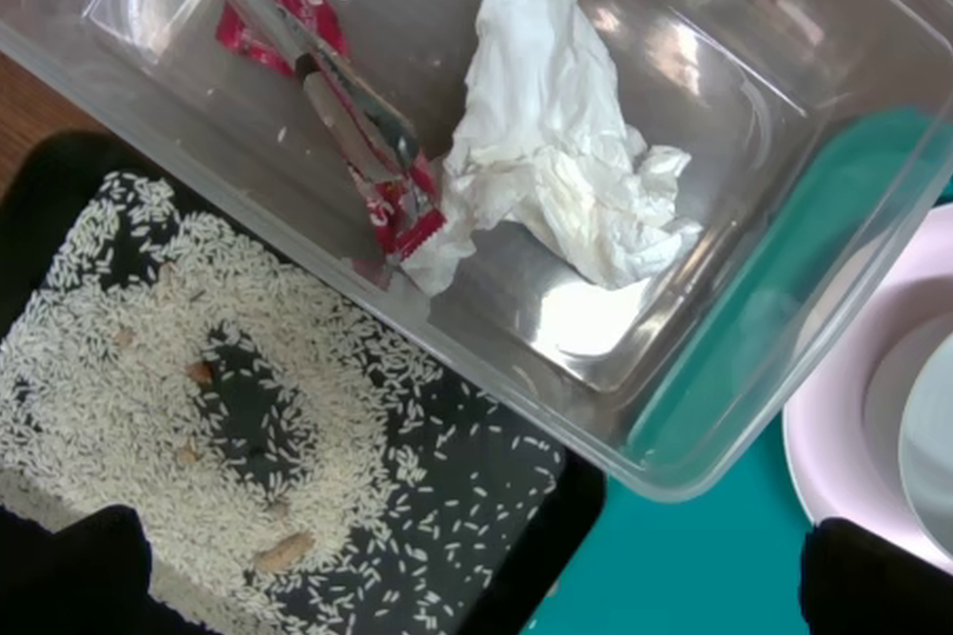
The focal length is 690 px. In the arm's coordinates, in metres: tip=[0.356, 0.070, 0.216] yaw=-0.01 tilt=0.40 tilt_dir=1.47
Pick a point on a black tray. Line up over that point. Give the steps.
Black tray: at (498, 557)
Where the gripper would land: (457, 351)
Gap right in the image ≈ 0.021 m
Gap up in the image ≈ -0.098 m
Image right, in the arm's axes = (cos(yaw), sin(yaw)) = (cos(-0.01), sin(-0.01)) = (1.000, -0.010)
Image up, in the arm's axes = (-sin(yaw), cos(yaw)) = (0.010, 1.000)
Move = gap right × image right + gap up × image up = 0.021 × (1.000, -0.010) + (-0.098) × (0.010, 1.000) = (0.020, -0.098) m
Target = tip + move = (0.356, 0.070) + (0.020, -0.098) = (0.376, -0.028) m
Length of the move = √(0.020² + (-0.098)²) = 0.100 m
Lined up before moving (within 0.02 m)? 0.100 ≥ 0.02, so no
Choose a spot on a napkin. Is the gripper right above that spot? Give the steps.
Napkin: at (561, 133)
Where the gripper would land: (457, 351)
Gap right in the image ≈ 0.038 m
Gap up in the image ≈ 0.089 m
Image right, in the arm's axes = (cos(yaw), sin(yaw)) = (cos(-0.01), sin(-0.01)) = (1.000, -0.010)
Image up, in the arm's axes = (-sin(yaw), cos(yaw)) = (0.010, 1.000)
Move = gap right × image right + gap up × image up = 0.038 × (1.000, -0.010) + 0.089 × (0.010, 1.000) = (0.039, 0.089) m
Target = tip + move = (0.356, 0.070) + (0.039, 0.089) = (0.395, 0.159) m
Length of the move = √(0.039² + 0.089²) = 0.097 m
Lined up (within 0.02 m)? 0.097 ≥ 0.02, so no
